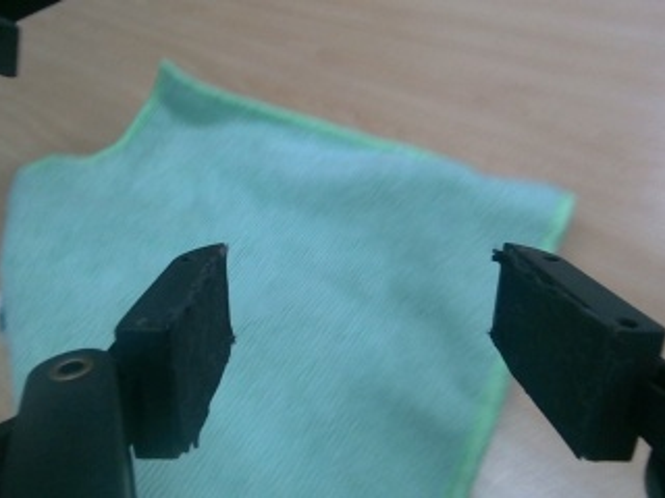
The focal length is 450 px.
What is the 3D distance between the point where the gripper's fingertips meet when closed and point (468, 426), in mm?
78

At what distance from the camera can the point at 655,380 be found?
0.068 m

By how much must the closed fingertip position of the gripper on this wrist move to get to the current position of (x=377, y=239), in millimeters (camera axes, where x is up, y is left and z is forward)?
(11, -14, 96)

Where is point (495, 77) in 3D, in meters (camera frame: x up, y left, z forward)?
(0.107, -0.101, 0.282)

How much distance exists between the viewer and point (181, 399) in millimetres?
70

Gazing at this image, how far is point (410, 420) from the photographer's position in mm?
156

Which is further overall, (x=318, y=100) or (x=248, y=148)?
(x=318, y=100)

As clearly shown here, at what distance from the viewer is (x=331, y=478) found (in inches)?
5.79

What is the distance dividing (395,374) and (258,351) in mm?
54

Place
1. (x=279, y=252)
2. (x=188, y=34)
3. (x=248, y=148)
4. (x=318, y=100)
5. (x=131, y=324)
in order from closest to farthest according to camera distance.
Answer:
1. (x=131, y=324)
2. (x=279, y=252)
3. (x=248, y=148)
4. (x=318, y=100)
5. (x=188, y=34)

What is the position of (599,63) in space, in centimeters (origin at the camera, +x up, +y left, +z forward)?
(11.5, -16.5, 28.0)

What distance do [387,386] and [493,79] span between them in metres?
0.210

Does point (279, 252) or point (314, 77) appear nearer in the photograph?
point (279, 252)

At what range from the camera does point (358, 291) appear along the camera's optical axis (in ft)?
0.630

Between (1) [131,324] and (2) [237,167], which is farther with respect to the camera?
(2) [237,167]

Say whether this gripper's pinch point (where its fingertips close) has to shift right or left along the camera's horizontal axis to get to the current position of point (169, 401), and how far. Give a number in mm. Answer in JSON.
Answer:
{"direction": "left", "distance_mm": 32}

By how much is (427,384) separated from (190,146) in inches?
7.74

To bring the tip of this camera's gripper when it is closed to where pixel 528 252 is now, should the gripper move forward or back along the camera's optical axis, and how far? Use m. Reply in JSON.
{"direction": "back", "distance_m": 0.018}

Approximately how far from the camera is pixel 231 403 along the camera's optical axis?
16.7cm

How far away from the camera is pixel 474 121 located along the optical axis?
0.256 metres

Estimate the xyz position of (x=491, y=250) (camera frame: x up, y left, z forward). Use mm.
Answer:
(0, -68, 194)

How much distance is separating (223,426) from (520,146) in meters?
0.197

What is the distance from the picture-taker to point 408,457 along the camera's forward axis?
0.149 m

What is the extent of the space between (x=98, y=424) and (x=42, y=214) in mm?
239

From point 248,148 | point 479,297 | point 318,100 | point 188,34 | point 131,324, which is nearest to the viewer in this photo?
point 131,324

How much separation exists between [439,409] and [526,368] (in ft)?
0.253

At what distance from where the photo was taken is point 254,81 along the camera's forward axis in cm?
31.1
